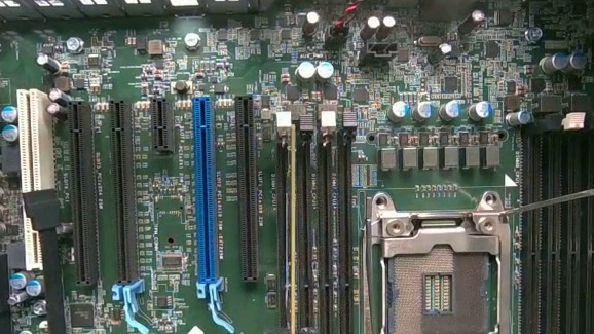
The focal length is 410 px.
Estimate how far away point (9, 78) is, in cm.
20.3
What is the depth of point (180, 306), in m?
0.209
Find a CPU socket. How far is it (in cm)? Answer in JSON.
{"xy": [440, 290], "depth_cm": 20.7}
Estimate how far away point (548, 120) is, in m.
0.187
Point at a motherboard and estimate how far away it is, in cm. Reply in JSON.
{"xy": [168, 212], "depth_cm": 20.7}
